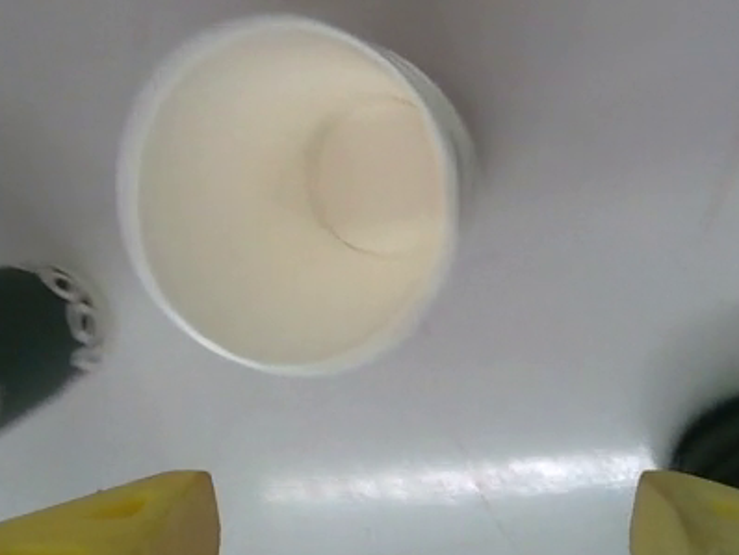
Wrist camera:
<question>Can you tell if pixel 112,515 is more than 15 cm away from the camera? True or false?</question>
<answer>False.</answer>
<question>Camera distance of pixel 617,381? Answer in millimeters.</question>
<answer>309</answer>
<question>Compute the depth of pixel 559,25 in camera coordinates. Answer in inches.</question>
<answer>11.5</answer>
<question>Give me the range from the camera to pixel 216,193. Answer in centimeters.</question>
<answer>22.3</answer>
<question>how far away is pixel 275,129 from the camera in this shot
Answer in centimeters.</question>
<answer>24.5</answer>
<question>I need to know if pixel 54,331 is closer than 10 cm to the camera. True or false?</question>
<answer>False.</answer>
